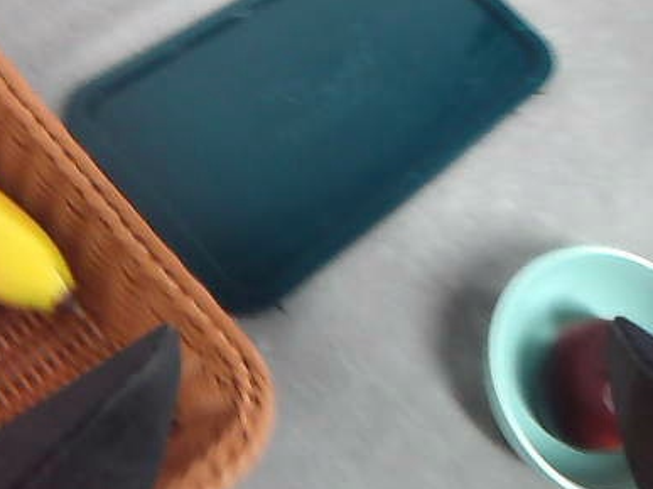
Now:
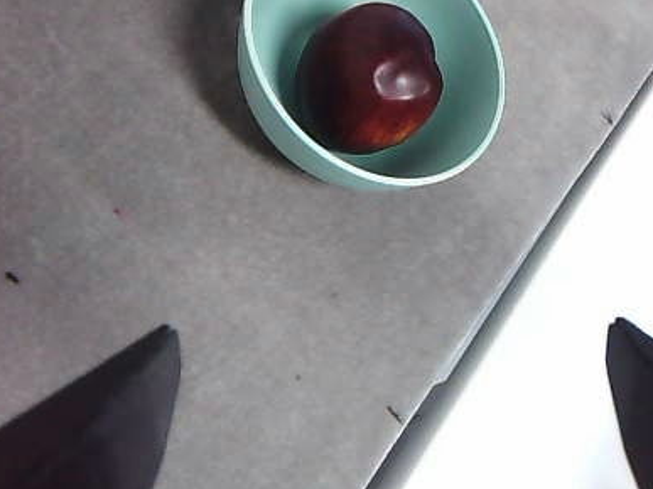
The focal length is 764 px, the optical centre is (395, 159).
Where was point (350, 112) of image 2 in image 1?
[586, 426]
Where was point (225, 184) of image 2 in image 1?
[477, 482]
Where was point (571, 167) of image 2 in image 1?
out of view
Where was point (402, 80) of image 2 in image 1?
hidden
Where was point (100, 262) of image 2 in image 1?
out of view
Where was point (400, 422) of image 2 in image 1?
out of view
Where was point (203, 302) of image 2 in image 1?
out of view
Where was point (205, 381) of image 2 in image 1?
out of view
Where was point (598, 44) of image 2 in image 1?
out of view
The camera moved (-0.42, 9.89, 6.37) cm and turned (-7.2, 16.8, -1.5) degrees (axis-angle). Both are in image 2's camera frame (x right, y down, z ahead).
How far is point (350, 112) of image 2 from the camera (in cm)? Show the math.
Match in image 1: (586, 426)
Lens distortion: small
Corrected for the turn = (586, 426) rotated by (7.2, -16.8, 1.5) degrees = (350, 318)
Shift in y = 318 - 112 = 206 px
Pixels from centre = 318 - 159 = 159 px
Depth = (focal length * move down - pixels from centre * move ahead) / shift = (764 * 9.89 - 159 * 6.37) / 206 = (7555.96 - 1012.83) / 206 = 6543.13 / 206 = 31.8 cm
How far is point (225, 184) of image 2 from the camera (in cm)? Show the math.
Match in image 1: (477, 482)
Lens distortion: small
Corrected for the turn = (477, 482) rotated by (7.2, -16.8, 1.5) degrees = (245, 376)
Shift in y = 376 - 184 = 192 px
Pixels from centre = 376 - 159 = 217 px
Depth = (focal length * move down - pixels from centre * move ahead) / shift = (764 * 9.89 - 217 * 6.37) / 192 = (7555.96 - 1382.29) / 192 = 6173.67 / 192 = 32.2 cm
